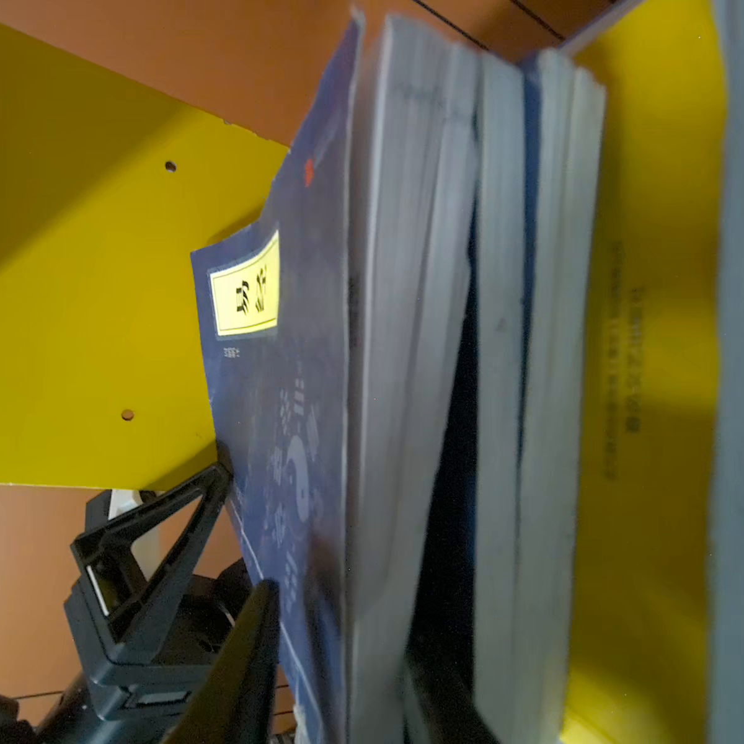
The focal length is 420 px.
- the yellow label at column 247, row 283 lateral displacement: left: 2.7 centimeters
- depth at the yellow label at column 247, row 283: 14.6 centimeters
